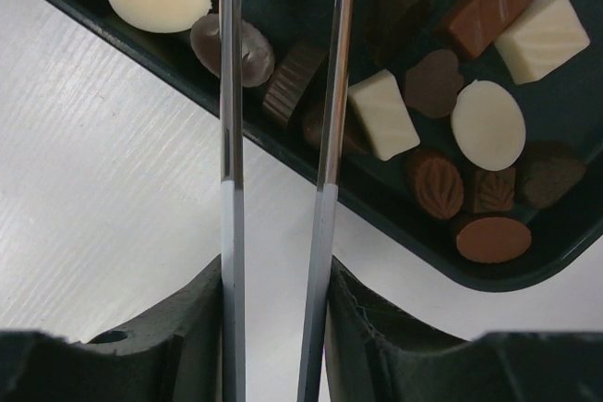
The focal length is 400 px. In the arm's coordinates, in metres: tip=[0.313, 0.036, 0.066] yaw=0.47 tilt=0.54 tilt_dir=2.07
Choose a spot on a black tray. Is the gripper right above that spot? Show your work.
Black tray: pixel (598, 107)
Going straight down, the gripper lands at: (278, 209)
Error right in the picture ≈ 0.146 m
Error up in the picture ≈ 0.051 m
Picture right, in the arm's axes = (cos(yaw), sin(yaw)) = (cos(0.47), sin(0.47)) = (0.892, 0.453)
Picture up, in the arm's axes = (-sin(yaw), cos(yaw)) = (-0.453, 0.892)
Move = error right · picture right + error up · picture up = 0.146 · (0.892, 0.453) + 0.051 · (-0.453, 0.892) = (0.107, 0.112) m
New position = tip + move = (0.313, 0.036) + (0.107, 0.112) = (0.420, 0.148) m
Length of the move = √(0.107² + 0.112²) = 0.155 m
Lined up (within 0.02 m)? 0.155 ≥ 0.02, so no
